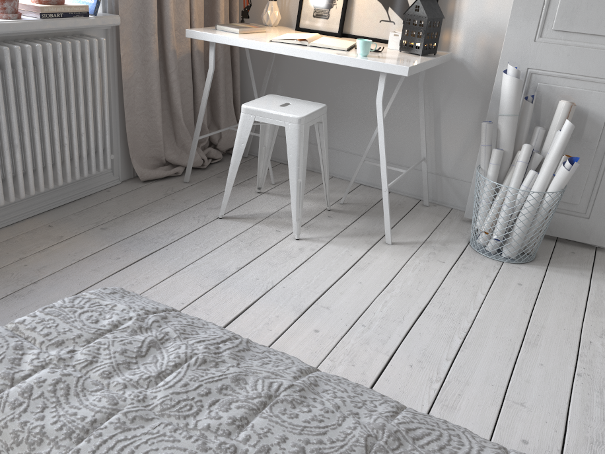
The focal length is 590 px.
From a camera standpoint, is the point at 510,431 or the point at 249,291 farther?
the point at 249,291

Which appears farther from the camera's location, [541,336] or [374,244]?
[374,244]

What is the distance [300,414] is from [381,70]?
1.83 m

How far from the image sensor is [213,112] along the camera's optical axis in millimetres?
3282

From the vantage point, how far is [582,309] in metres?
2.26

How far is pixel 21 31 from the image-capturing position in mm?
2185

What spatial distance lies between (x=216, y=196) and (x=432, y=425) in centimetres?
227

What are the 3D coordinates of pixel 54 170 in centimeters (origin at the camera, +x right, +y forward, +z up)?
(-106, 248, 24)

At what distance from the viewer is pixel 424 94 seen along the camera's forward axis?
297 cm

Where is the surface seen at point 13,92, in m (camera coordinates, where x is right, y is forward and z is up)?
(-1.09, 2.17, 0.50)

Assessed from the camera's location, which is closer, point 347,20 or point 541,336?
point 541,336

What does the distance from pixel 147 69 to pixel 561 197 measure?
77.3 inches

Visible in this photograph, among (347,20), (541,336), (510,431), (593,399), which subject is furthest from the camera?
(347,20)

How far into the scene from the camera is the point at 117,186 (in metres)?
2.93

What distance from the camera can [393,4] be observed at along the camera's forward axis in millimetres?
2812

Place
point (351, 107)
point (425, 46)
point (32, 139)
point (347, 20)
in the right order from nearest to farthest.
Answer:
point (32, 139), point (425, 46), point (347, 20), point (351, 107)

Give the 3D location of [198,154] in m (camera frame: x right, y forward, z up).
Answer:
(-0.56, 3.15, 0.39)

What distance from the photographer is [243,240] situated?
252 cm

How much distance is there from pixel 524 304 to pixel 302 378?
1.66 m

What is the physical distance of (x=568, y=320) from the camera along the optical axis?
2.18 m

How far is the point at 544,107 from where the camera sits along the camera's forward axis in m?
2.61

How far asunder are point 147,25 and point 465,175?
1.72 meters

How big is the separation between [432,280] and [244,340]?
1.54 meters
